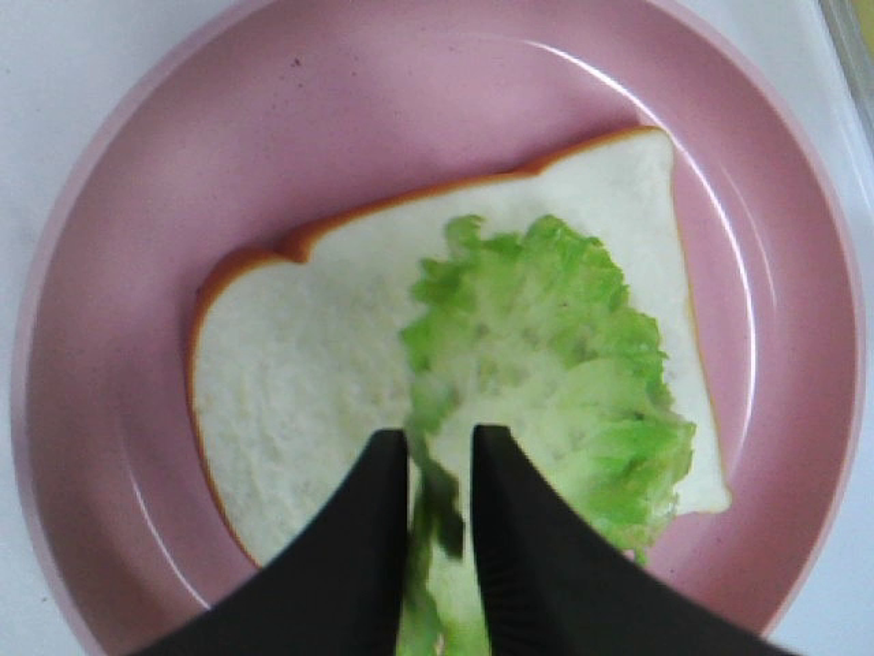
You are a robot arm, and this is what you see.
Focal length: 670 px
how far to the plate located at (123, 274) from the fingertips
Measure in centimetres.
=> 8.7 cm.
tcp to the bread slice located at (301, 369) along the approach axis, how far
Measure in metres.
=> 0.035 m.
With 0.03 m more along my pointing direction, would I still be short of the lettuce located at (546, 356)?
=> Yes.
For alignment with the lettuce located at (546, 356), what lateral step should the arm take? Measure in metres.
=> Right by 0.028 m.
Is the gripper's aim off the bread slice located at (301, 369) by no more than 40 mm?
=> Yes.
